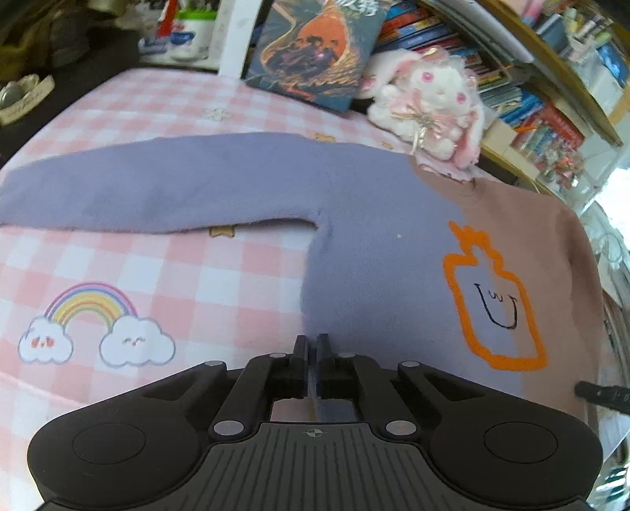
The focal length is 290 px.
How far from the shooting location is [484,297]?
0.236 metres

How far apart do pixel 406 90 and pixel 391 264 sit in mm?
312

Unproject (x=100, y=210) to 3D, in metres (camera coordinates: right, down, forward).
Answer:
(-0.154, -0.044, 0.166)

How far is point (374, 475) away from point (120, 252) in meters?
0.185

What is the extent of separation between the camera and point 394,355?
17.1 centimetres

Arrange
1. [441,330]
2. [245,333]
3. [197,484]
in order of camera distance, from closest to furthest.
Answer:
[197,484] → [245,333] → [441,330]

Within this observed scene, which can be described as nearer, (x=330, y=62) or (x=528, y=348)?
(x=528, y=348)

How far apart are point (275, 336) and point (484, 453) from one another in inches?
5.23

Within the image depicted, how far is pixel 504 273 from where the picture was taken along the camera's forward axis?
0.270 meters

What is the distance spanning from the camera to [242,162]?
0.771ft

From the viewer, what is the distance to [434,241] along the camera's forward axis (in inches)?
10.13

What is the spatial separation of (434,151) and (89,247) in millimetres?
460

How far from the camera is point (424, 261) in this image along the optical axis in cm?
23.4

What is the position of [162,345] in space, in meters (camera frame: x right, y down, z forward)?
(-0.082, 0.040, 0.139)

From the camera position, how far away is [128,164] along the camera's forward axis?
193 millimetres

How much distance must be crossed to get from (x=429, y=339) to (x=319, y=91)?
14.25 inches

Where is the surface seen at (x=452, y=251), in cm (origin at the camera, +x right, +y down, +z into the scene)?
(12.9, -1.9, 25.8)

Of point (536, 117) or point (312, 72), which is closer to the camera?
point (312, 72)

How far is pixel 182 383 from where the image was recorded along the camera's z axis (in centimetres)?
8.0

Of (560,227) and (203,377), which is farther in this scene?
(560,227)

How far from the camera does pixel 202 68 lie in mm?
410

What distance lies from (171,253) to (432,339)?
0.184 metres

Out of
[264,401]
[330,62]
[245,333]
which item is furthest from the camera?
[330,62]
